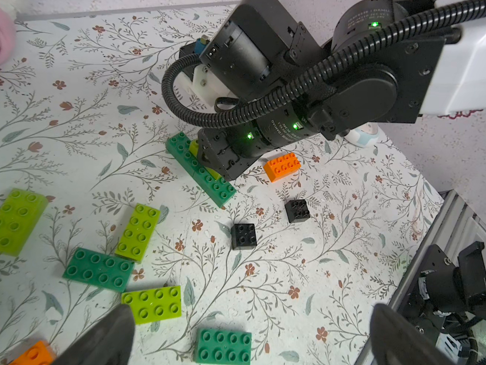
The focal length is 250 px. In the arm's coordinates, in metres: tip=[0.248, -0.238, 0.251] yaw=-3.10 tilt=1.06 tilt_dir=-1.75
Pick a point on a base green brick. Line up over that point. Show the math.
Base green brick: pixel (220, 190)
Spot straight below the gripper: (180, 331)
Error right in the image ≈ 0.030 m
Error up in the image ≈ 0.175 m
Image right, in the arm's axes = (cos(yaw), sin(yaw)) = (cos(-3.10), sin(-3.10)) = (-0.999, -0.042)
Image up, in the arm's axes = (-sin(yaw), cos(yaw)) = (0.042, -0.999)
Move = error right × image right + error up × image up = 0.030 × (-0.999, -0.042) + 0.175 × (0.042, -0.999) = (-0.023, -0.176) m
Target = tip + move = (0.248, -0.238) + (-0.023, -0.176) = (0.225, -0.414) m
Distance to move = √((-0.023)² + (-0.176)²) = 0.177 m
Lined up to begin with (within 0.02 m)? 0.177 ≥ 0.02, so no
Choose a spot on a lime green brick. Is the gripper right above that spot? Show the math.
Lime green brick: pixel (7, 232)
Spot straight below the gripper: (180, 331)
Error right in the image ≈ -0.196 m
Error up in the image ≈ 0.085 m
Image right, in the arm's axes = (cos(yaw), sin(yaw)) = (cos(-3.10), sin(-3.10)) = (-0.999, -0.042)
Image up, in the arm's axes = (-sin(yaw), cos(yaw)) = (0.042, -0.999)
Move = error right × image right + error up × image up = -0.196 × (-0.999, -0.042) + 0.085 × (0.042, -0.999) = (0.199, -0.077) m
Target = tip + move = (0.248, -0.238) + (0.199, -0.077) = (0.447, -0.315) m
Distance to move = √(0.199² + (-0.077)²) = 0.213 m
Lined up (within 0.02 m)? 0.213 ≥ 0.02, so no
